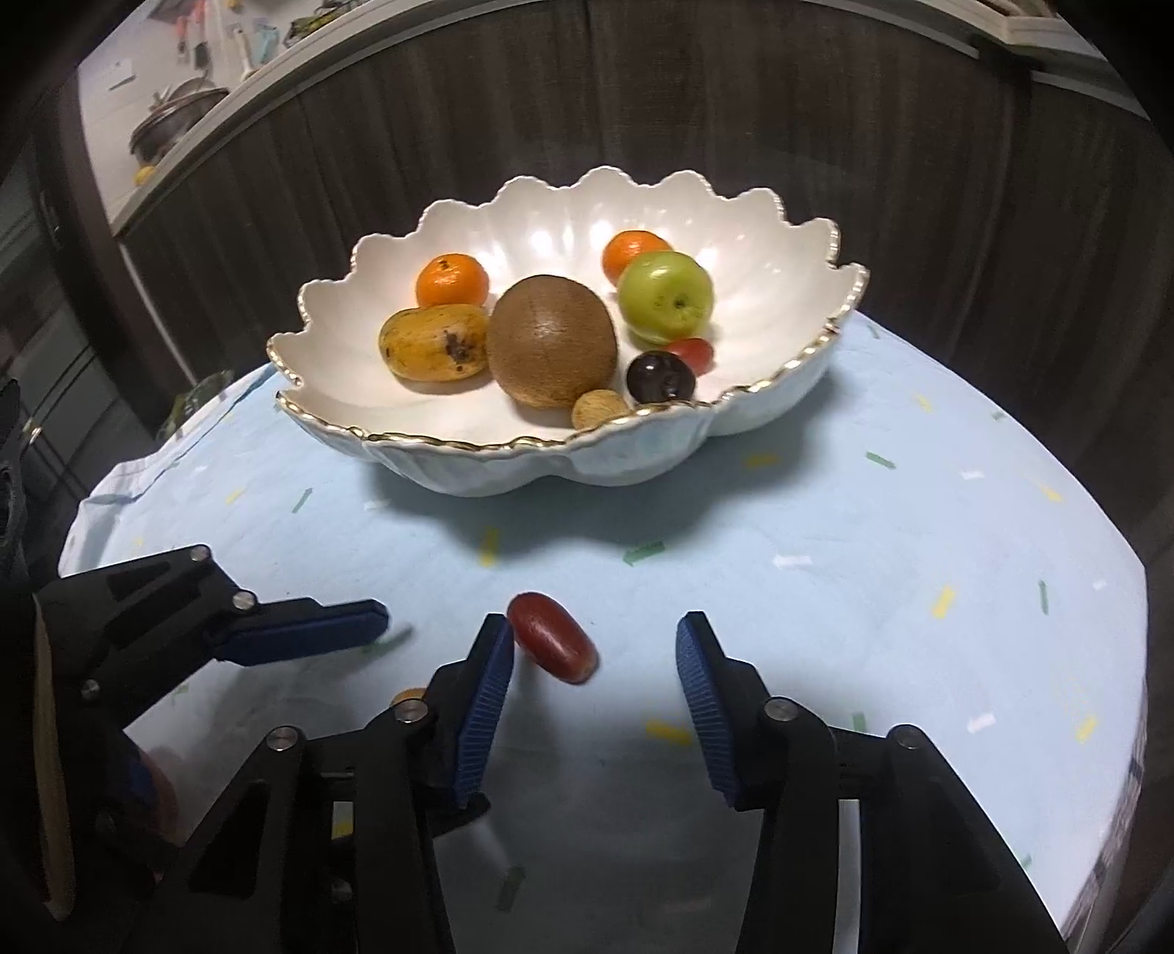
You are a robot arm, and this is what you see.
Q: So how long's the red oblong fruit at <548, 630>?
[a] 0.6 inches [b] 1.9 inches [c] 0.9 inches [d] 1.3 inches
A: [d] 1.3 inches
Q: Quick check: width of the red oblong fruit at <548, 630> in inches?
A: 0.7 inches
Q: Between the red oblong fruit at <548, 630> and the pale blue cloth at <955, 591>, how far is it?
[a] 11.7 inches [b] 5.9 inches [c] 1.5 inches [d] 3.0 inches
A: [b] 5.9 inches
